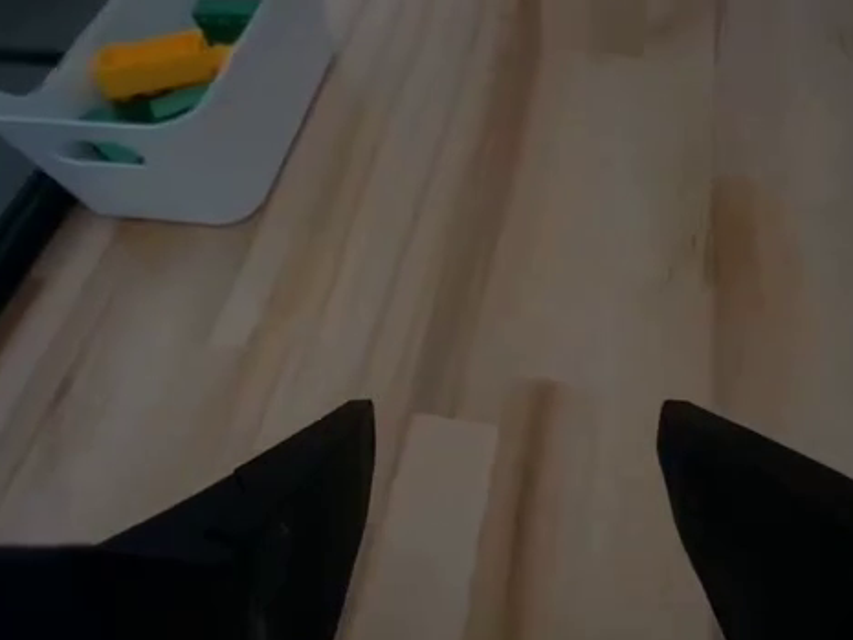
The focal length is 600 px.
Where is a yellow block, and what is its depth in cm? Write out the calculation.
Location: (167, 61)
Opposite edges: (154, 38), (163, 89)
Size in the image = √((163 - 154)² + (89 - 38)²) = 52 px
Real size ≈ 3.3 cm
Depth = focal length × real size / size in the image = 600 × 3.3 / 52 = 38.1 cm
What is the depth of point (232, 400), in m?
0.29
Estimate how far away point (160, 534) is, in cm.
6.0
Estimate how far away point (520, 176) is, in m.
0.35
